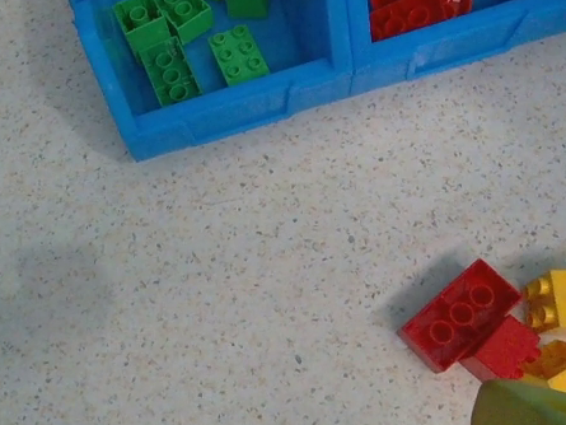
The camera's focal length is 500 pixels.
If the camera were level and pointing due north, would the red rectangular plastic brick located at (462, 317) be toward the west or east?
east
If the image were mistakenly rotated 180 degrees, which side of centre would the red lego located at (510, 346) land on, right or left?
left
